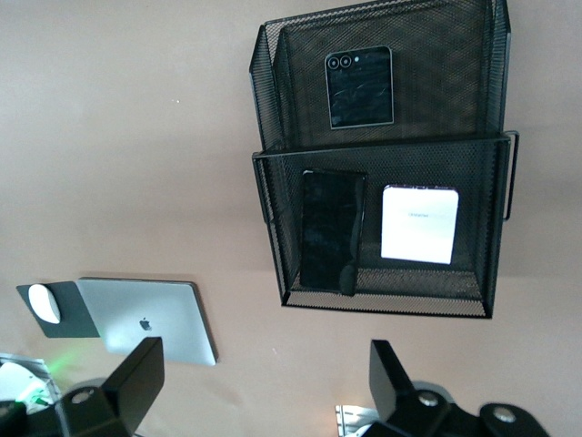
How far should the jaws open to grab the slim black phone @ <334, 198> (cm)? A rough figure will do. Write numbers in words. seven centimetres
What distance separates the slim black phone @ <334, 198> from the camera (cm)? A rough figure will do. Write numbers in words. thirty-nine centimetres
